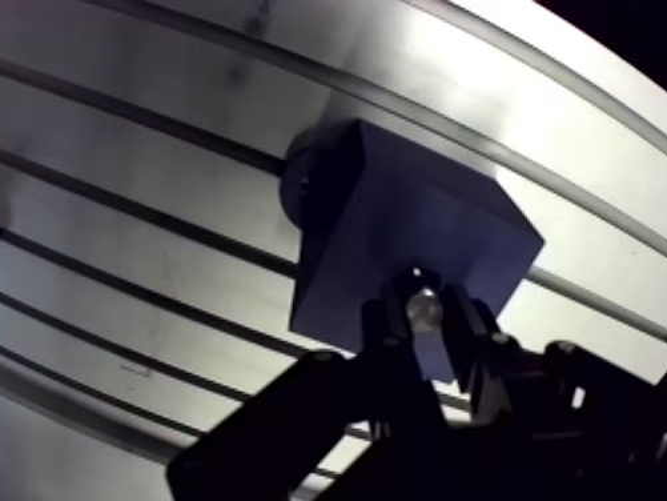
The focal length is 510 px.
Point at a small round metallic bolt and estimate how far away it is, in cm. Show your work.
Pixel: (424, 311)
Endpoints: (424, 288), (424, 332)
Apparent span = 332 - 288 = 44 px
Physical span ≈ 1.5 cm
Depth = focal length · physical span / apparent span = 510 · 1.5 / 44 = 17.4 cm
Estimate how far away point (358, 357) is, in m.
0.139
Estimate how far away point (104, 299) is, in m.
0.281
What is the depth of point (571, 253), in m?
0.259
